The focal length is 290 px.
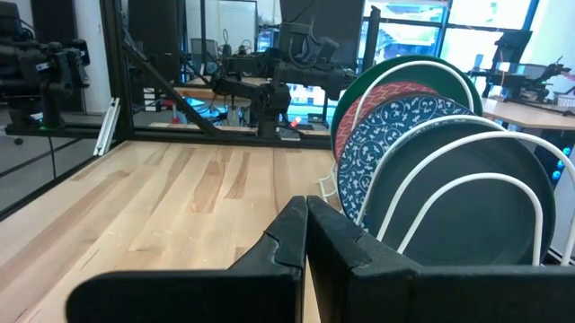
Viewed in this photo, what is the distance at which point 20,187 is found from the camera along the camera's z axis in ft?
1.680

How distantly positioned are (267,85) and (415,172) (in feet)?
1.630

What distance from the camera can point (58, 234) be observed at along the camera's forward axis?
36.9cm

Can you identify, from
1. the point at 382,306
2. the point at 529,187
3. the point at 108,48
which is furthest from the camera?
the point at 108,48

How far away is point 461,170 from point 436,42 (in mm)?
4996

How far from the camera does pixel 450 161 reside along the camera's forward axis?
0.291 meters

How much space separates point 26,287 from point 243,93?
0.606 m

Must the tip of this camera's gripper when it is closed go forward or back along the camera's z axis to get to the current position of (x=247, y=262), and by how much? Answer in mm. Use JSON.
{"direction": "back", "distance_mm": 49}

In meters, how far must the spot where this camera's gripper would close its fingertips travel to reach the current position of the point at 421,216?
0.212

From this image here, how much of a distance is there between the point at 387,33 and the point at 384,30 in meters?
0.070

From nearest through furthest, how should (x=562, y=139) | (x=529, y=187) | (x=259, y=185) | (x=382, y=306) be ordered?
(x=382, y=306) → (x=529, y=187) → (x=259, y=185) → (x=562, y=139)

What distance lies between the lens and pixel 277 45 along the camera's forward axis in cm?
66.8

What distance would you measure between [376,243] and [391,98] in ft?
1.193

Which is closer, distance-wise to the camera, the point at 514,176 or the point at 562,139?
the point at 514,176

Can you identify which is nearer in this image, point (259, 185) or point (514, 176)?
point (514, 176)

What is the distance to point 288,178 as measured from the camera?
58.3cm

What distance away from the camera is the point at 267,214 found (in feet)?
1.467

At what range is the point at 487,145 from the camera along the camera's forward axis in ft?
0.957

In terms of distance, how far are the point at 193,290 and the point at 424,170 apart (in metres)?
0.297

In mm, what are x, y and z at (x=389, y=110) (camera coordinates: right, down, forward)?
(134, -62, 377)

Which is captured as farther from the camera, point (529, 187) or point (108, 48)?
point (108, 48)

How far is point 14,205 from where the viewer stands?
427 millimetres

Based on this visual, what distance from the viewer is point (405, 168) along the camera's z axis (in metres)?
0.300

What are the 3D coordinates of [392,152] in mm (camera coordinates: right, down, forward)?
(109, -6, 298)

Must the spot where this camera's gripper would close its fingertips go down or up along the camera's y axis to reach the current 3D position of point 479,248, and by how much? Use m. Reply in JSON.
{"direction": "down", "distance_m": 0.078}

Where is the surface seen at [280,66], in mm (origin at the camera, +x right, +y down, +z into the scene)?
(-12, -206, 651)

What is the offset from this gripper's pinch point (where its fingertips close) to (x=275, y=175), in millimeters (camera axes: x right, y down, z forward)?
(-32, 15, 479)
